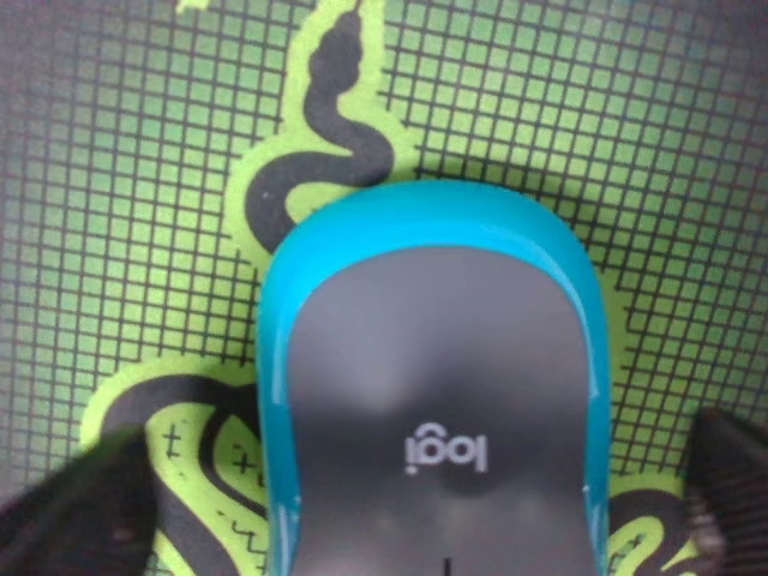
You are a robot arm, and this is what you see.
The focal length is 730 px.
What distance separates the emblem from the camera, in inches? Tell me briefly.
Roughly 5 inches from the viewpoint.

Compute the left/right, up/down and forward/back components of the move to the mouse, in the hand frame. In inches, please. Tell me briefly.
Approximately 0 inches right, 1 inch up and 1 inch back.

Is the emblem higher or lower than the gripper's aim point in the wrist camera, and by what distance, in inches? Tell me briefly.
That's 2 inches up, gripper frame.

